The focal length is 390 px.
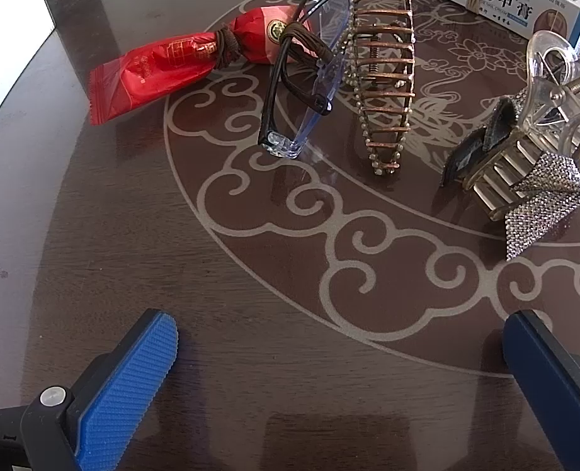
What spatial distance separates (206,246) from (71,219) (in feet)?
0.226

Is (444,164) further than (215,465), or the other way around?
(444,164)

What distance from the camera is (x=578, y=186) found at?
0.354ft

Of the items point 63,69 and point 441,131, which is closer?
point 441,131

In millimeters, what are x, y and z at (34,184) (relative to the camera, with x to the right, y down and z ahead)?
(-133, -23, 168)

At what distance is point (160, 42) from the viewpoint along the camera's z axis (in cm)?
16.6

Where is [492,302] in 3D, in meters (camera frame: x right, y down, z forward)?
(0.066, 0.024, 0.115)

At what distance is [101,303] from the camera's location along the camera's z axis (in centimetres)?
13.1

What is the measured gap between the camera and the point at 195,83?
19.2 cm

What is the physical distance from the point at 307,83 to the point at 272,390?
141mm

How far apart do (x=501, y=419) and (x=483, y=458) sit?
13 mm

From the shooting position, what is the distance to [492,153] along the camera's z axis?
4.76 inches

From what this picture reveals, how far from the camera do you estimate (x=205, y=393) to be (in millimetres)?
111

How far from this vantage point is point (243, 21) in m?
0.174

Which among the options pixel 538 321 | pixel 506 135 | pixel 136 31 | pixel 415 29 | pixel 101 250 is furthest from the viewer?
pixel 136 31

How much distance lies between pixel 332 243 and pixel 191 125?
9.1 centimetres

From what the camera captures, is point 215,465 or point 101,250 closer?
point 215,465

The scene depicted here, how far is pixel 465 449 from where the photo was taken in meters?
0.093

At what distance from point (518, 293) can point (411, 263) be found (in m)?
0.040

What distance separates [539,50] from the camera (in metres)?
0.102

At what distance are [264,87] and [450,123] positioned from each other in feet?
0.303

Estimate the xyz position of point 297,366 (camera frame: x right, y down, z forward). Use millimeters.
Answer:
(2, 40, 113)

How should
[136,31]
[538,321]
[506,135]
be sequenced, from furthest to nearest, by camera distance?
[136,31] → [506,135] → [538,321]
